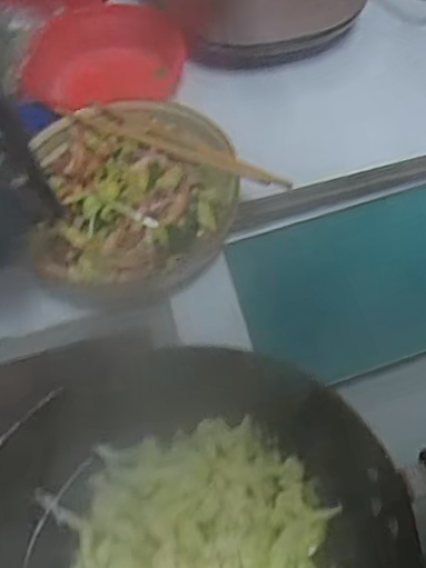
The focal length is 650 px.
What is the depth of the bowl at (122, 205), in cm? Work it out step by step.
Endpoints: (29, 241), (226, 239)
True span: about 19.1 cm
Span in the image = sqrt((226 - 29)^2 + (241 - 239)^2) = 197 px
Depth = focal length * true span / span in the image = 650 * 19.1 / 197 = 63.0 cm
